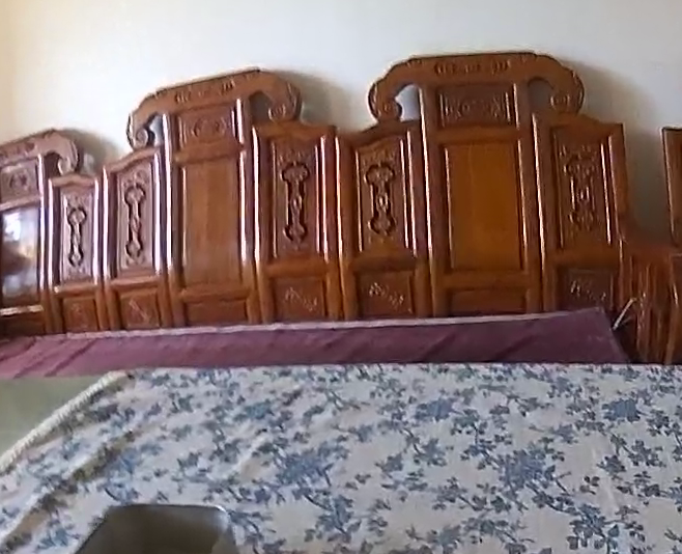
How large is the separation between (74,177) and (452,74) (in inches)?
44.94

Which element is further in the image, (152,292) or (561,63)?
(152,292)

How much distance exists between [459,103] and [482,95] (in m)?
0.06

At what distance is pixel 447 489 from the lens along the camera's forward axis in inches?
22.77

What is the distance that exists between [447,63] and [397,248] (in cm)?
48.4

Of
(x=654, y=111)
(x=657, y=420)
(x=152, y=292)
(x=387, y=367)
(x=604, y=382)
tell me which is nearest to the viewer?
(x=657, y=420)

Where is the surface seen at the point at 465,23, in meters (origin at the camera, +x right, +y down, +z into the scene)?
(0.304, -0.660, 1.524)

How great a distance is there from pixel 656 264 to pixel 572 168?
48.7cm

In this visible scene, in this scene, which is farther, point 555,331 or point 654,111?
point 654,111

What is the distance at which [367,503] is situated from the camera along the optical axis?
0.57 metres

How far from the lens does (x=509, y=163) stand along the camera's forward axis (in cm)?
149.4

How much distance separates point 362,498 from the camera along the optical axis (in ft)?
1.91

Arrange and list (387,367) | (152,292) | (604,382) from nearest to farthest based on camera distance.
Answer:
(604,382) → (387,367) → (152,292)

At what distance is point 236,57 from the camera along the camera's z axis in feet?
5.56

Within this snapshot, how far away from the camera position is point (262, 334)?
5.044ft

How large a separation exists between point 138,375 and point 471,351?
0.64 meters

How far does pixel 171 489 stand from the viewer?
2.072 ft

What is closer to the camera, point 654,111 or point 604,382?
point 604,382

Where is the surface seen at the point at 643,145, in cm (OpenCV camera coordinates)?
(73.9, -36.1, 145.7)

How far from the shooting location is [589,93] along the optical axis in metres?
1.47

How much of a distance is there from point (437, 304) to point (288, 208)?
1.492 ft

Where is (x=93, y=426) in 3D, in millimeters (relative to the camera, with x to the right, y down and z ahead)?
(-345, 194, 822)

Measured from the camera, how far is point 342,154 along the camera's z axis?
1609 millimetres
